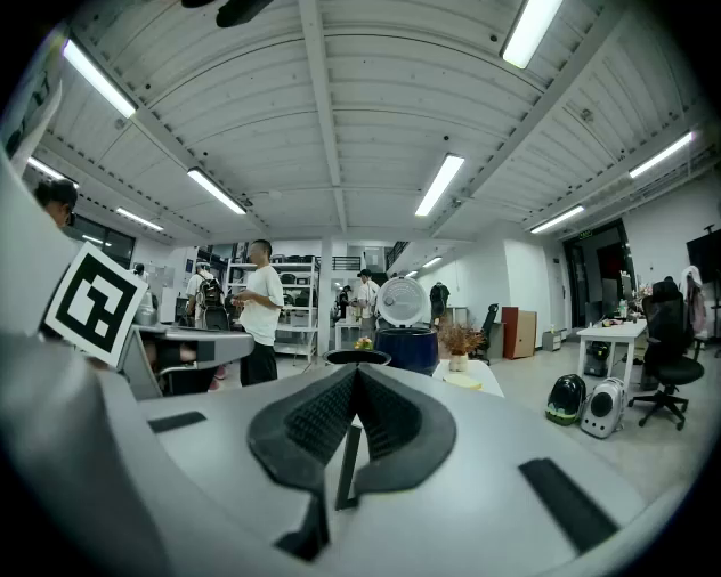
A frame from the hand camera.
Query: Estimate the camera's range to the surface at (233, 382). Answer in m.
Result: 1.83
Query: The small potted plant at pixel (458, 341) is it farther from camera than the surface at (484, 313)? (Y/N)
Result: N
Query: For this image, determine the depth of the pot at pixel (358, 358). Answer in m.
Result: 0.66
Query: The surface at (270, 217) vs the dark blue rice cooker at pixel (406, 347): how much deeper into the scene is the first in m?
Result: 2.69
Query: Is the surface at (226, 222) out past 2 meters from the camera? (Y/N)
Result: Y
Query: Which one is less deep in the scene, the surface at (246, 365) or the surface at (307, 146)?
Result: surface at (246, 365)
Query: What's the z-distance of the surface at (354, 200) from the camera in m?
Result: 2.81
